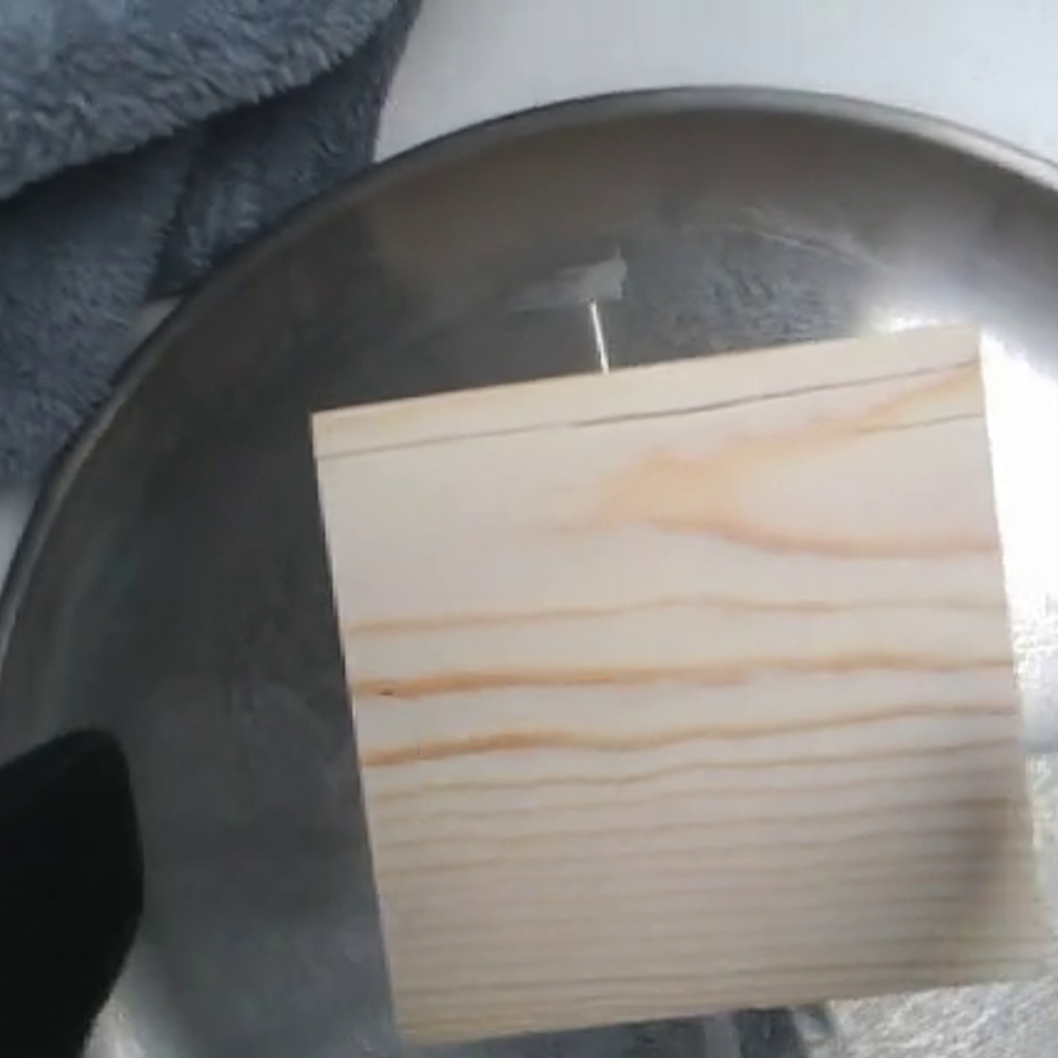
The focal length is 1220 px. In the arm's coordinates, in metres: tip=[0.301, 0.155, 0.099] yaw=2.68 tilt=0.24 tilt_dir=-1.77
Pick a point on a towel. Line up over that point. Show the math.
Towel: at (45, 162)
Spot straight below the gripper: (639, 790)
Error right in the picture ≈ -0.080 m
Error up in the picture ≈ 0.076 m
Picture right, in the arm's axes = (cos(yaw), sin(yaw)) = (cos(2.68), sin(2.68)) = (-0.895, 0.445)
Picture up, in the arm's axes = (-sin(yaw), cos(yaw)) = (-0.445, -0.895)
Move = error right · picture right + error up · picture up = -0.080 · (-0.895, 0.445) + 0.076 · (-0.445, -0.895) = (0.038, -0.104) m
Goal = tip + move = (0.301, 0.155) + (0.038, -0.104) = (0.339, 0.051) m
Length of the move = √(0.038² + (-0.104)²) = 0.111 m
Lined up to begin with (within 0.02 m)? 0.111 ≥ 0.02, so no
